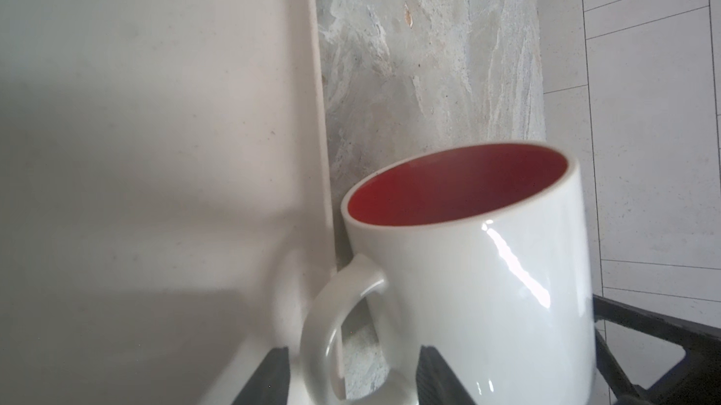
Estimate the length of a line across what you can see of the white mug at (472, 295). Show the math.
Real span ≈ 10.2 cm
Edge pixels: (311, 307), (590, 287)
Span in the image = √((590 - 311)² + (307 - 287)²) = 280 px
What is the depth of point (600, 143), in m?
0.47
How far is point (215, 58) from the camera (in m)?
0.10
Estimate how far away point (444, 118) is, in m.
0.21
